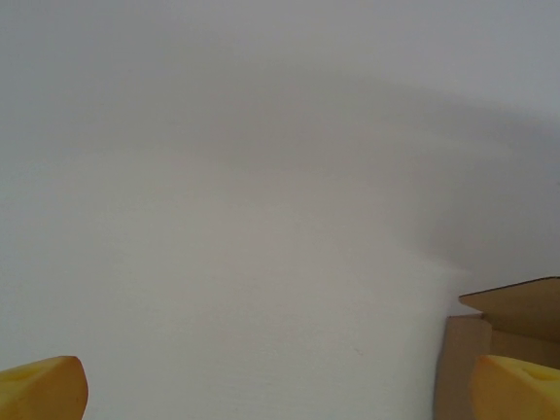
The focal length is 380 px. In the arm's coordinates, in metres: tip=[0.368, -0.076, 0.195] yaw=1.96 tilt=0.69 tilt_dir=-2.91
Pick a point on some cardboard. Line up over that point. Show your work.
Cardboard: pixel (536, 321)
Where the gripper would land: (251, 338)
Gap right in the image ≈ 0.181 m
Gap up in the image ≈ 0.012 m
Image right, in the arm's axes = (cos(yaw), sin(yaw)) = (cos(1.96), sin(1.96)) = (-0.379, 0.925)
Image up, in the arm's axes = (-sin(yaw), cos(yaw)) = (-0.925, -0.379)
Move = gap right × image right + gap up × image up = 0.181 × (-0.379, 0.925) + 0.012 × (-0.925, -0.379) = (-0.080, 0.163) m
Goal = tip + move = (0.368, -0.076) + (-0.080, 0.163) = (0.288, 0.087) m
Distance to move = √((-0.080)² + 0.163²) = 0.182 m
Lined up to begin with (within 0.02 m)? 0.182 ≥ 0.02, so no
